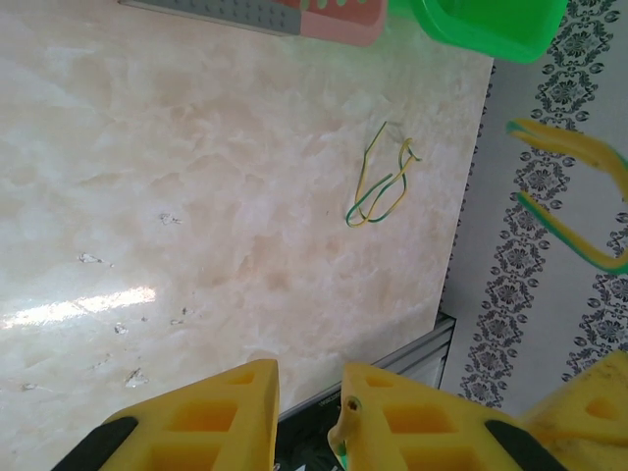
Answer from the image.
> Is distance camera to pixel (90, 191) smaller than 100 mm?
No
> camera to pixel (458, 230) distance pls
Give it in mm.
About 641 mm
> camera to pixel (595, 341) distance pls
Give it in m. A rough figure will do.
About 0.52 m
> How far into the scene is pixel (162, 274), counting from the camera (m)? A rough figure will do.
About 0.26 m
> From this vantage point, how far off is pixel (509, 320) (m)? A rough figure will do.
About 0.60 m
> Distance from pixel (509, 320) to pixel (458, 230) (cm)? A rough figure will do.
About 16 cm
